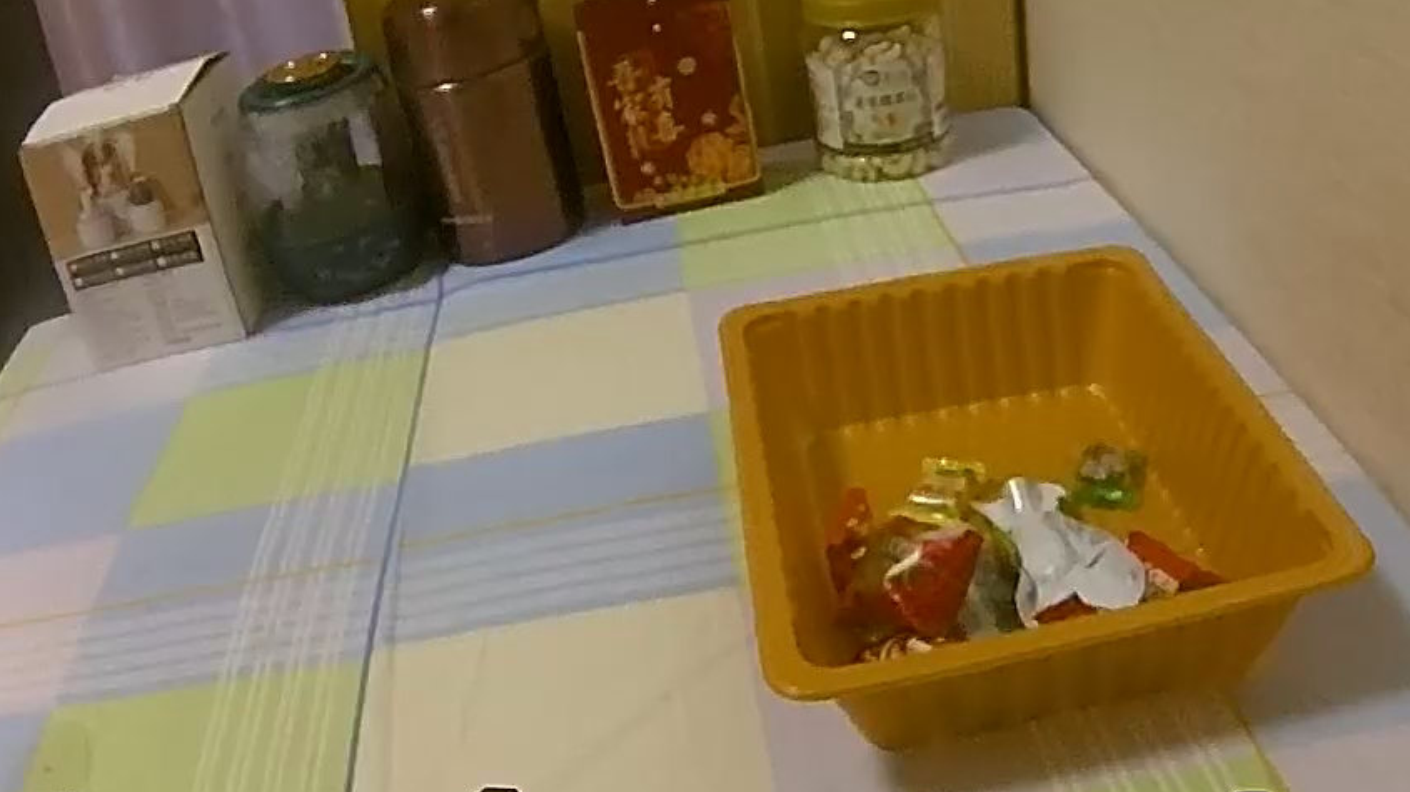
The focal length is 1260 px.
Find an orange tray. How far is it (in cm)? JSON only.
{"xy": [1022, 360], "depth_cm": 62.4}
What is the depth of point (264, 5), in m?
1.500
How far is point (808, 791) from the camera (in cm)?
44.5
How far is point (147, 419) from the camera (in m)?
0.729
